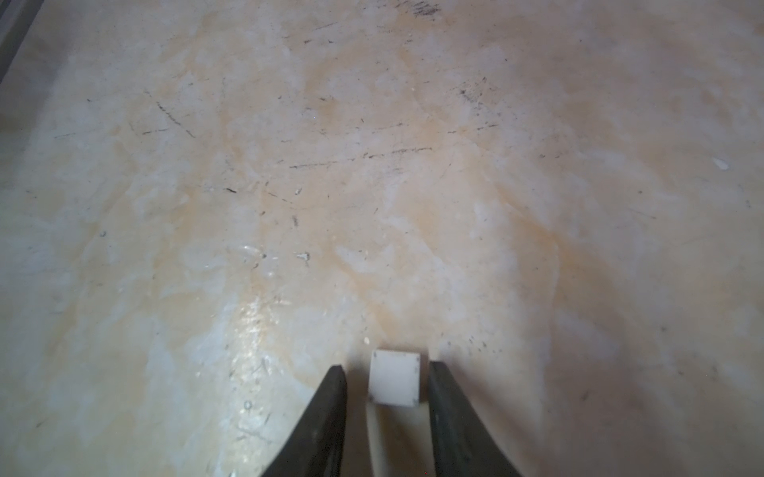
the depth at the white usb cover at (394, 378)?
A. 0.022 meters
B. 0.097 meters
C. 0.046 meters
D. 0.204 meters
B.
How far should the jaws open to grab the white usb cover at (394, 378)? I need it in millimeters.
19 millimeters
